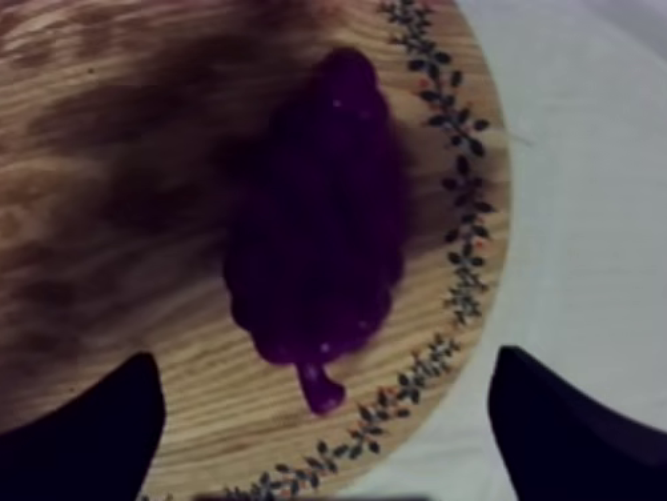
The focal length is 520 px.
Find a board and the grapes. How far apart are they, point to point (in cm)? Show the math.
Board: pixel (60, 200), depth ≈ 17.7 cm
Grapes: pixel (318, 240), depth ≈ 16.5 cm
Difference across the image ≈ 10.2 cm
Depth difference = 17.7 - 16.5 = 1.2 cm
Total distance = sqrt(difference across the image^2 + depth difference^2) = sqrt(10.2^2 + 1.2^2) = 10.3 cm
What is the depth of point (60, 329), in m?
0.191
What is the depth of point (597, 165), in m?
0.234
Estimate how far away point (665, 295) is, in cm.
28.0
